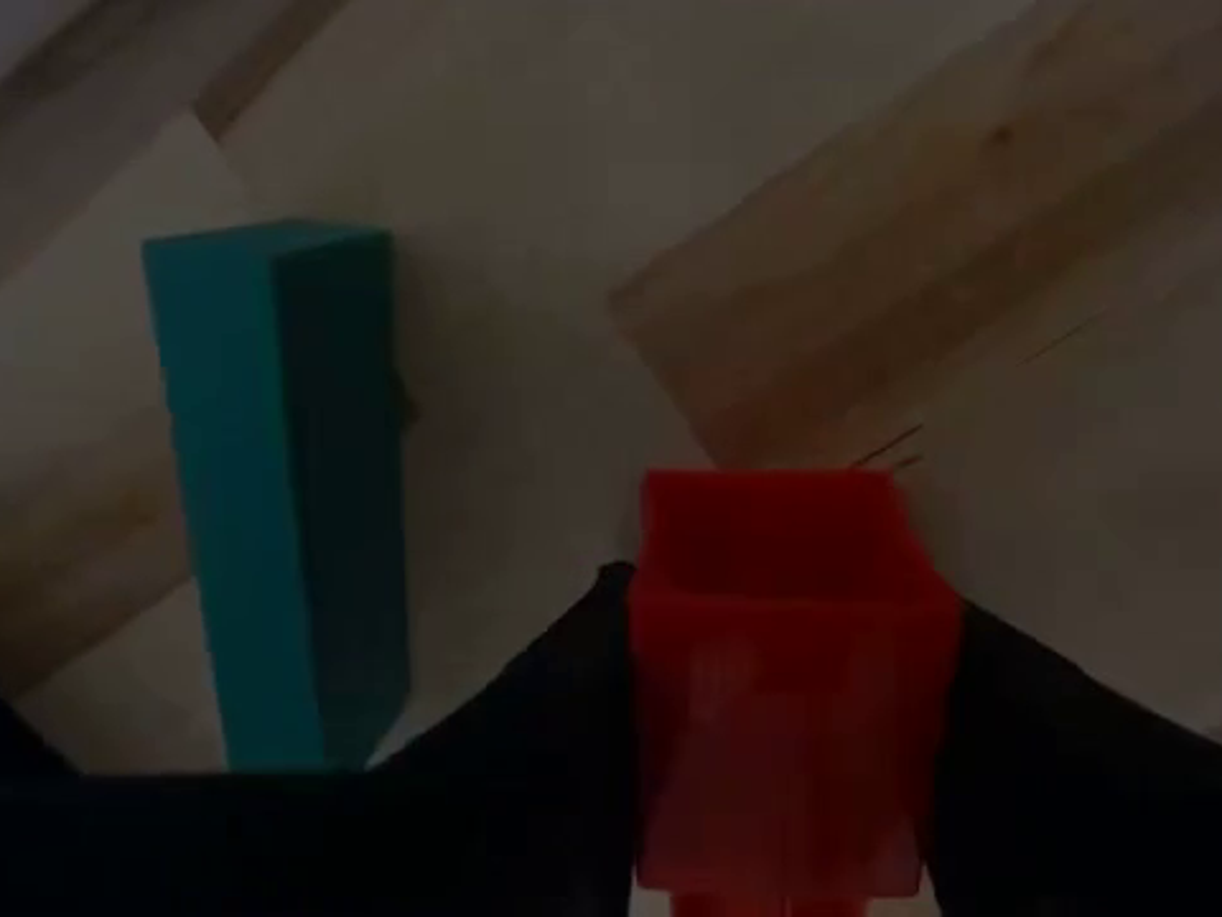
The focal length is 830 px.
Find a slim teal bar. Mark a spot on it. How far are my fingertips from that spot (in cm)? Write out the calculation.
Where the fingertips would meet: pixel (772, 610), depth ≈ 11.0 cm
Slim teal bar: pixel (268, 291), depth ≈ 7.9 cm
Forward = object depth - fingertip depth = 7.9 - 11.0 = -3.1 cm
Right of the fingertips ≈ -5.1 cm
Down from the fingertips ≈ -3.6 cm
Straight-line distance = √(forward² + right² + down²) = √((-3.1)² + (-5.1)² + (-3.6)²) = 7.0 cm
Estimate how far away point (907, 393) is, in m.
0.098
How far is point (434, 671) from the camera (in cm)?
12.5
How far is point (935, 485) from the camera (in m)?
0.102
